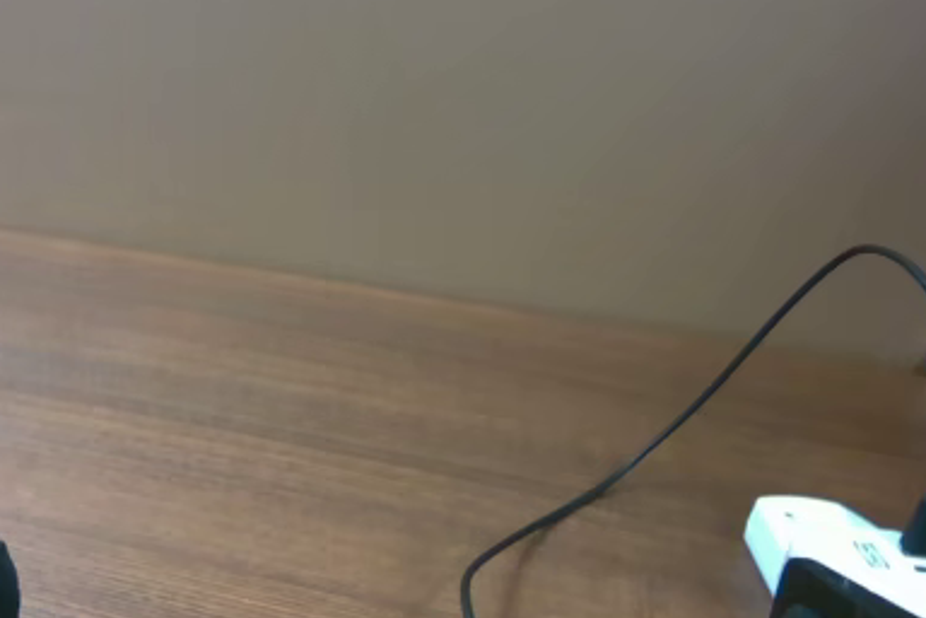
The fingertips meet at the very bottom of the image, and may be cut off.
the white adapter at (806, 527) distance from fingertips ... 13.1 inches
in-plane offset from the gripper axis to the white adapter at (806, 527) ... right 7.4 inches; down 6.7 inches
